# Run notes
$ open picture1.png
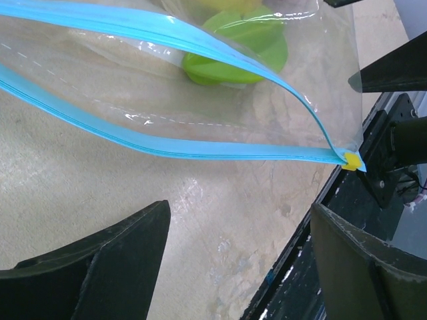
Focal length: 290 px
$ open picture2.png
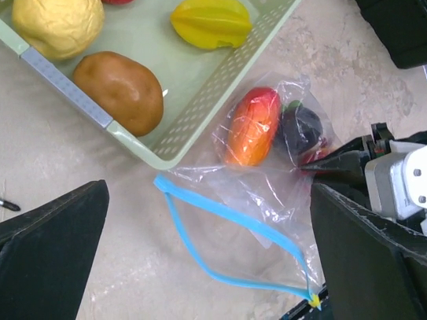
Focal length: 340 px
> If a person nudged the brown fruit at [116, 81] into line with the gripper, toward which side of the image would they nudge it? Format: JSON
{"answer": "right"}
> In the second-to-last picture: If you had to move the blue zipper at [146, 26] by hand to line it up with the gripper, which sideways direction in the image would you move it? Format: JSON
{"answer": "right"}
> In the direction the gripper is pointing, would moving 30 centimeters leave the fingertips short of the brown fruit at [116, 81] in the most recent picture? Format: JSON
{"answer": false}
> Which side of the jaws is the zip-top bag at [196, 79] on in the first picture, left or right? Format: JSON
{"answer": "left"}
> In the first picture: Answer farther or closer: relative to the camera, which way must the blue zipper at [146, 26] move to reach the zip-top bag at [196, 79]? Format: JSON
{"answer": "farther"}
